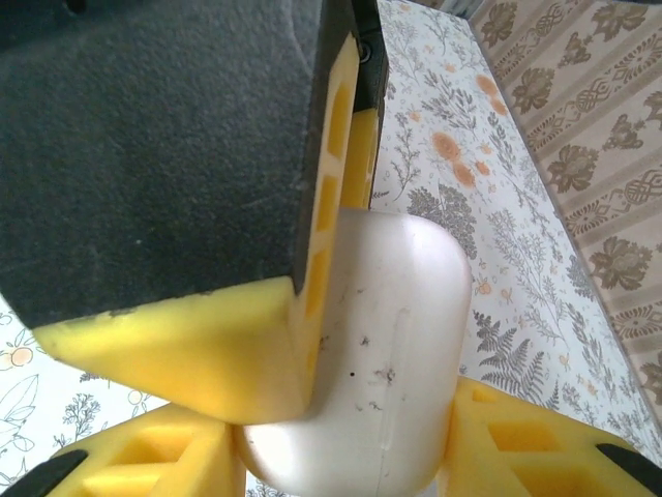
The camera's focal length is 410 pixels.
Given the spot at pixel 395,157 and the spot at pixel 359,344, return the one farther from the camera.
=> The spot at pixel 395,157.
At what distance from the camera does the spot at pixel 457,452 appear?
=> 6.6 centimeters.
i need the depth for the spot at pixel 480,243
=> 43.7 centimeters.
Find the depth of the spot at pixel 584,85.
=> 53.4 centimeters.
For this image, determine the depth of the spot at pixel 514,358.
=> 38.7 centimeters.
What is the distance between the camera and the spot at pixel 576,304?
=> 46.1 centimeters.
